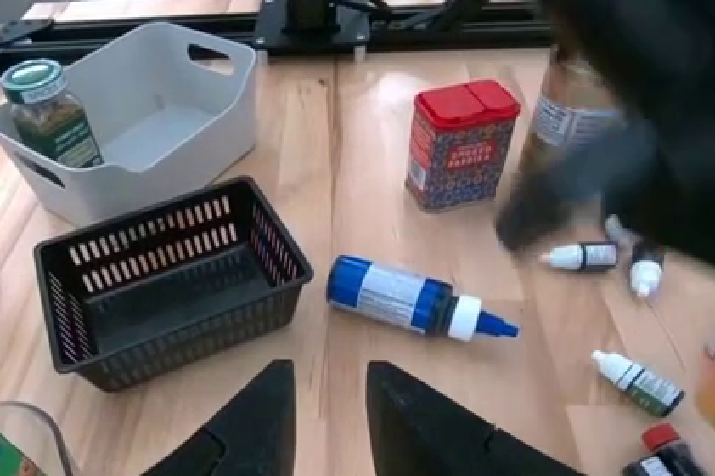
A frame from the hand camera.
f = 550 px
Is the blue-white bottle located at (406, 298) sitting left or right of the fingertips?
right
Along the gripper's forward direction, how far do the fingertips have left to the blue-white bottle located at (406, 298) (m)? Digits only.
0.224
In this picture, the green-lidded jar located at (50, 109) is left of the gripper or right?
left
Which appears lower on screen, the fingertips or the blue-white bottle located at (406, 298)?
The fingertips
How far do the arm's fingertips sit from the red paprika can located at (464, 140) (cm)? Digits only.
33.1
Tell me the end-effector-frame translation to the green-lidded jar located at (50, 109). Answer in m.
left: 0.186, then up: 0.045, then forward: 0.336
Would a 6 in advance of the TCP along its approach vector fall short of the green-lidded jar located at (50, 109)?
Yes
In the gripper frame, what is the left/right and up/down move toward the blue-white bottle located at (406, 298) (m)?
right: 0.066, then down: 0.064
